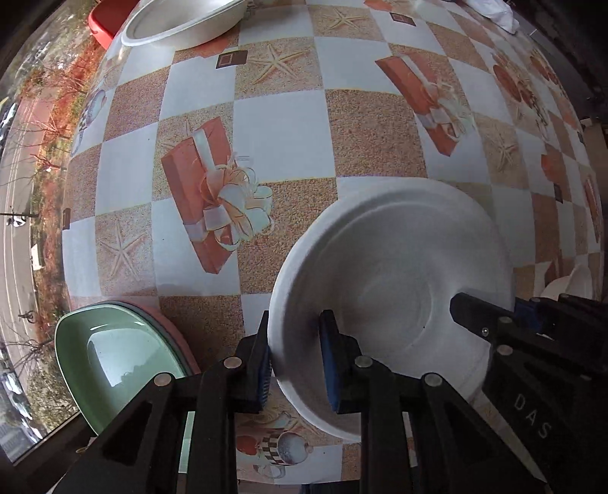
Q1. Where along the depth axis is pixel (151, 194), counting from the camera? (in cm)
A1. ~12.7 centimeters

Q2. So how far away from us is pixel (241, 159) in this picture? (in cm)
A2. ~12.5 centimeters

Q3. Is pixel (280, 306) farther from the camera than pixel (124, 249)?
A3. no

